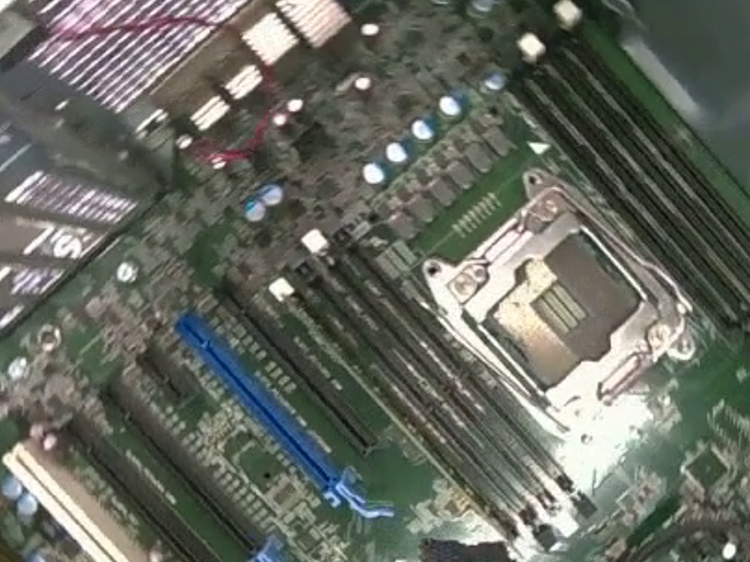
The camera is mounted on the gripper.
[request] Suppose another picture is butted against this photo's left edge. Is the CPU socket nearer that shared border than the opposite edge?
[reply] no
[request] If a label said the motherboard at (439, 288) is longer than the CPU socket, would the label be inaccurate?
[reply] no
[request] With x growing to the right, is centre_x minus the CPU socket's x less than zero?
[reply] yes
